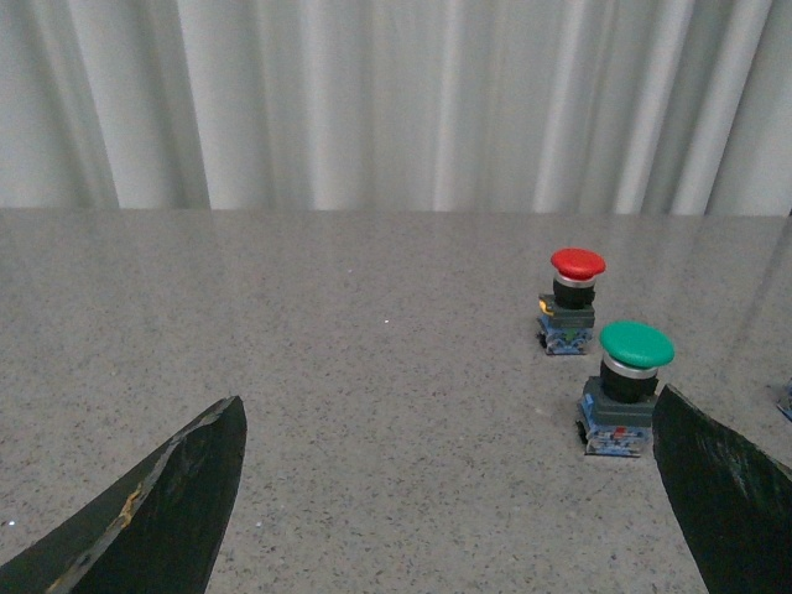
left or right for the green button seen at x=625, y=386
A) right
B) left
A
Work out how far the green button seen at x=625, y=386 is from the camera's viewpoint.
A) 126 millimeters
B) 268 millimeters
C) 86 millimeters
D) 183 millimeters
B
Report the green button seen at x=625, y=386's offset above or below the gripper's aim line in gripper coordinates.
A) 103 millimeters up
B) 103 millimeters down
B
